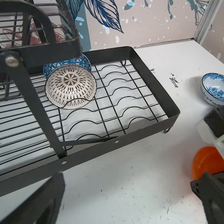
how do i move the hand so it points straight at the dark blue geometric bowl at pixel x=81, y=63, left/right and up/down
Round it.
Left: 12 centimetres and up: 0 centimetres
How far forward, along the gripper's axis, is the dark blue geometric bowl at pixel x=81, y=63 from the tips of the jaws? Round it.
29 centimetres
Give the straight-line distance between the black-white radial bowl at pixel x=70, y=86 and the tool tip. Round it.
33 centimetres
